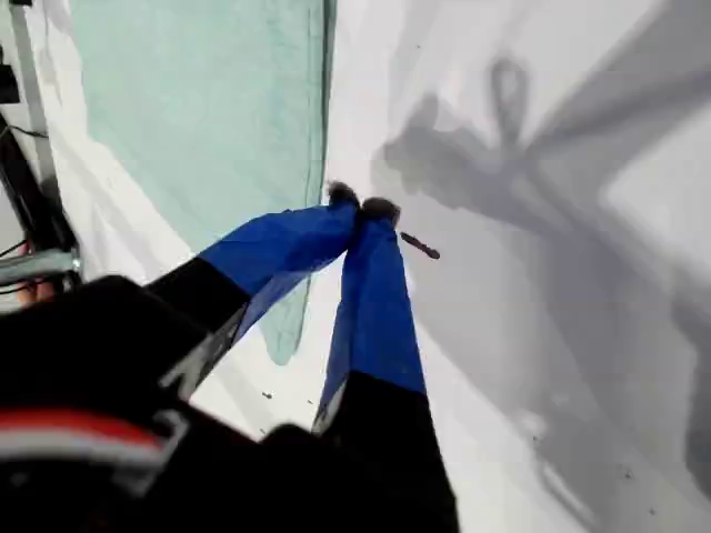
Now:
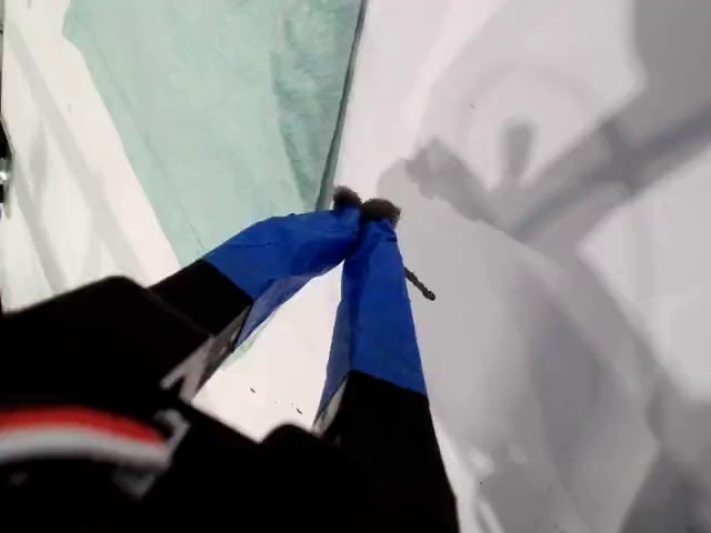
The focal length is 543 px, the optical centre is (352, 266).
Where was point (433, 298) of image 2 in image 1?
[438, 256]
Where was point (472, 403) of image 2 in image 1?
[502, 357]
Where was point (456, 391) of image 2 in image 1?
[483, 349]
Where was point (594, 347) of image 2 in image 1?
[600, 258]
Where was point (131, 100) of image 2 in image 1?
[152, 159]
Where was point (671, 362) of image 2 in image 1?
[681, 249]
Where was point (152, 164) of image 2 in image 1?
[180, 212]
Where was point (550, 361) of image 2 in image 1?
[562, 288]
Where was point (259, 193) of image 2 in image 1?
[266, 207]
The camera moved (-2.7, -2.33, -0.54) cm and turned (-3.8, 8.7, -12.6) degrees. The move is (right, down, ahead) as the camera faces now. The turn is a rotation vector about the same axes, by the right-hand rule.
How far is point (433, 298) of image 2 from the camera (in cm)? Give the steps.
Match in image 1: (438, 256)
Lens distortion: small
Without the rotation = (438, 256) rotated by (3.8, -8.7, 12.6) degrees = (360, 230)
Disparity in x = 360 - 433 = -73 px
Pixels from centre = 360 - 352 = 8 px
Depth = (focal length · move right - pixels from centre · move ahead) / disparity = (543 · (-2.7) - 8 · (-0.54)) / (-73) = (-1466.1 - (-4.32)) / (-73) = -1461.78 / (-73) = 20.0 cm
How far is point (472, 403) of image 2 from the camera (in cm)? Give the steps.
Match in image 1: (502, 357)
Lens distortion: small
Without the rotation = (502, 357) rotated by (3.8, -8.7, 12.6) degrees = (397, 339)
Disparity in x = 397 - 472 = -75 px
Pixels from centre = 397 - 352 = 45 px
Depth = (focal length · move right - pixels from centre · move ahead) / disparity = (543 · (-2.7) - 45 · (-0.54)) / (-75) = (-1466.1 - (-24.3)) / (-75) = -1441.8 / (-75) = 19.2 cm
